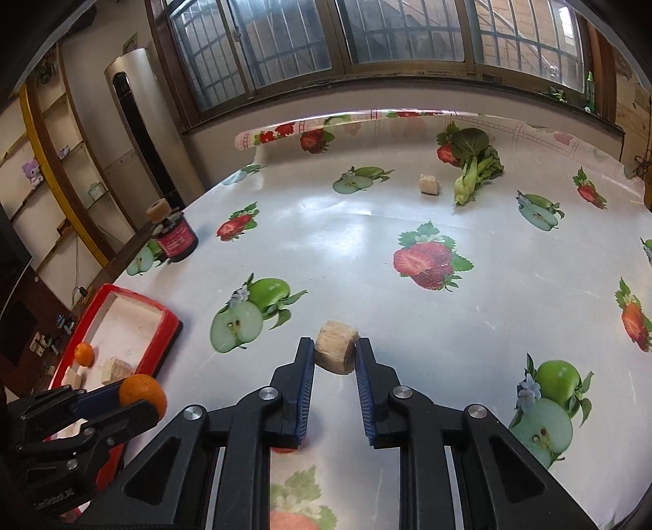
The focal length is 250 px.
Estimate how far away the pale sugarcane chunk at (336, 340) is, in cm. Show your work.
True size ≈ 2.6 cm
Edge pixels: (331, 372), (340, 322)
Size in the image = sqrt((340 - 331)^2 + (372 - 322)^2) = 51 px
Distance = focal length * true size / size in the image = 250 * 2.6 / 51 = 12.7 cm
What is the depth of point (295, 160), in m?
0.46
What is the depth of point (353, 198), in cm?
32.0
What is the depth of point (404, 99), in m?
0.88
